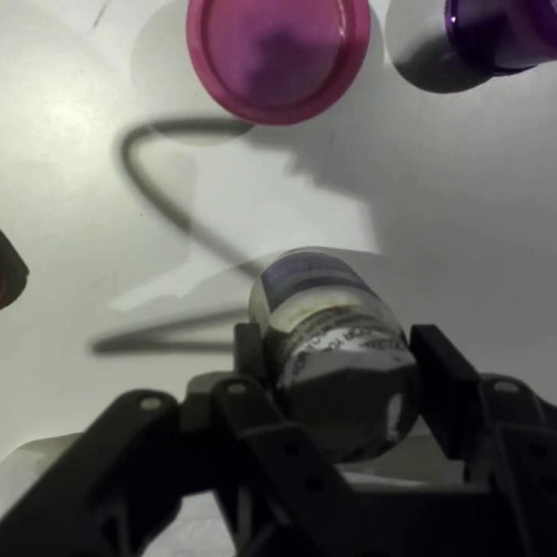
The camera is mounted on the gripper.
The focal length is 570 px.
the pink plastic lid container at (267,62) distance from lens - 6 inches
